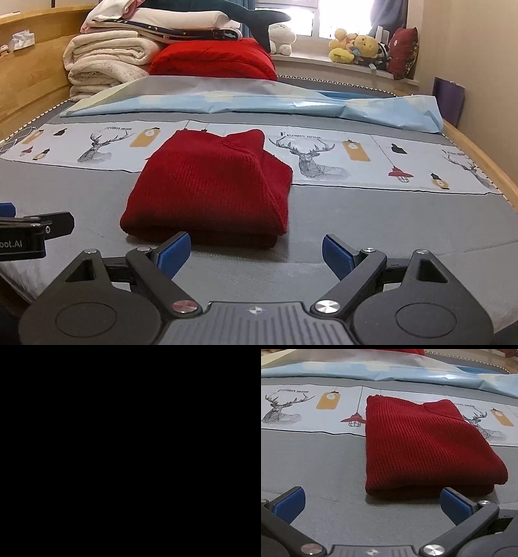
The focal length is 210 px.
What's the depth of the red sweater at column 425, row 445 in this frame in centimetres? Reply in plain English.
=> The red sweater at column 425, row 445 is at a depth of 36.8 cm.
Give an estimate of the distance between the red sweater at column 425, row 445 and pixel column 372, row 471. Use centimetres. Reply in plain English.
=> Straight-line distance, the red sweater at column 425, row 445 to pixel column 372, row 471: 10.3 cm.
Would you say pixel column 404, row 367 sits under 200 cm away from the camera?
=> yes
